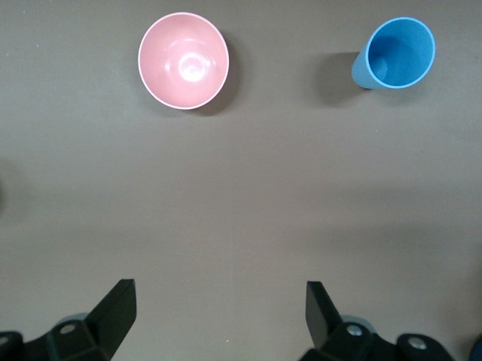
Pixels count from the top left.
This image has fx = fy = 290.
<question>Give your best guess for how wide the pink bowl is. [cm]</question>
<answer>~13.3 centimetres.</answer>
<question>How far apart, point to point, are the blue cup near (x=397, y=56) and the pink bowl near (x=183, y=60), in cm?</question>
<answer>~32.3 centimetres.</answer>
